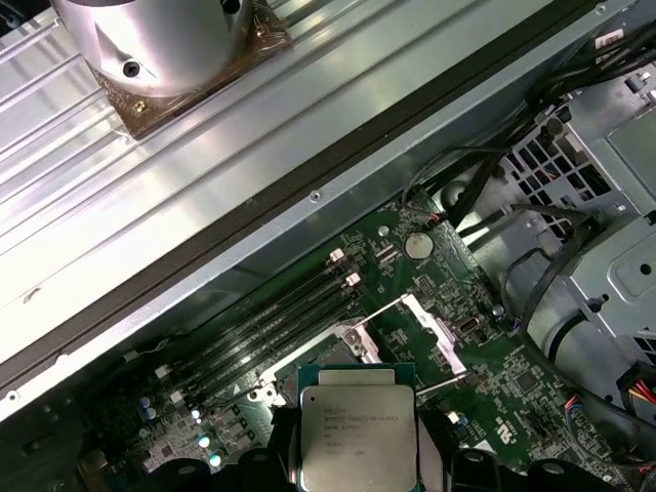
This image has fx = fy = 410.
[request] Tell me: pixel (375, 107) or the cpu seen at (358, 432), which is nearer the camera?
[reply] The cpu seen at (358, 432).
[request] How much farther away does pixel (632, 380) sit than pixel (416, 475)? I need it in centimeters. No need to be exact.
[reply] 11 cm.
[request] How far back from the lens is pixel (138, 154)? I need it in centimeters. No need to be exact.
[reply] 33 cm.
